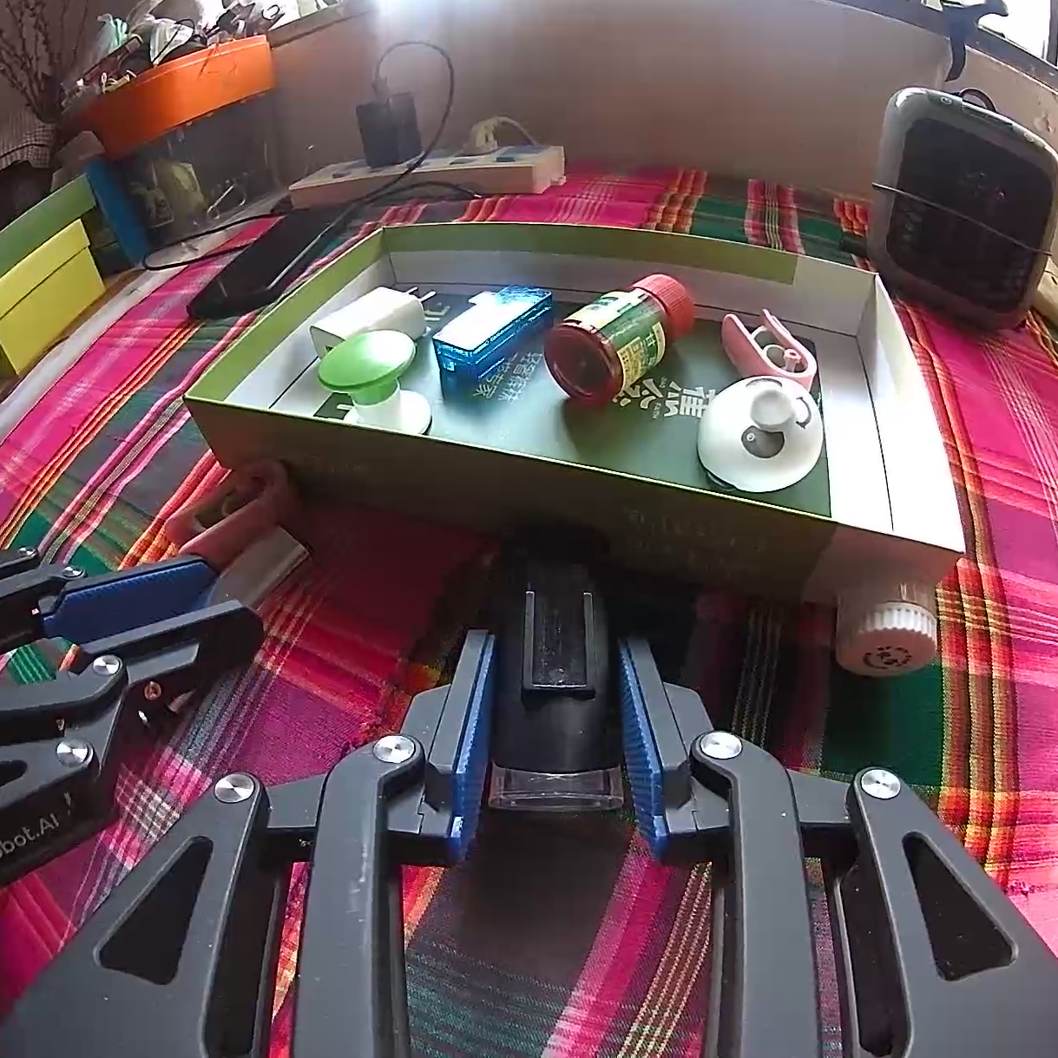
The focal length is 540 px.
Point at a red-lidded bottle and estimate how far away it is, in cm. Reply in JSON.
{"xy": [619, 343], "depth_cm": 16.5}
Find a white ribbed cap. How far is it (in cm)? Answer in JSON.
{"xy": [888, 638], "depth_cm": 10.4}
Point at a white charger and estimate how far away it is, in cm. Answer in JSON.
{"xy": [367, 317], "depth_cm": 19.9}
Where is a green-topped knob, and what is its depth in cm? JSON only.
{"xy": [371, 373], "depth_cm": 15.5}
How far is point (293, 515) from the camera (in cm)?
16.0
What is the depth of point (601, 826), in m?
0.103
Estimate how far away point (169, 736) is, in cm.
11.6
